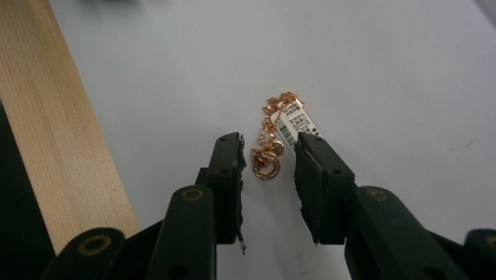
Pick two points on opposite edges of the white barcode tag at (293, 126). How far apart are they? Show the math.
True size: about 1.6 cm
Endpoints: (280, 135), (309, 117)
Apparent size = sqrt((309 - 280)^2 + (135 - 117)^2) = 34 px
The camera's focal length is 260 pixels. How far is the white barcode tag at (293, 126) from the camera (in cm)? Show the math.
Distance from the camera = focal length * true size / apparent size = 260 * 1.6 / 34 = 12.2 cm
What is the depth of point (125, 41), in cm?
13.0
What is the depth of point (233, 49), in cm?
12.8
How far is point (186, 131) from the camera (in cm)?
12.3
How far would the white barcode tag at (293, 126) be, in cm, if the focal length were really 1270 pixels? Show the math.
Distance from the camera = focal length * true size / apparent size = 1270 * 1.6 / 34 = 59.8 cm
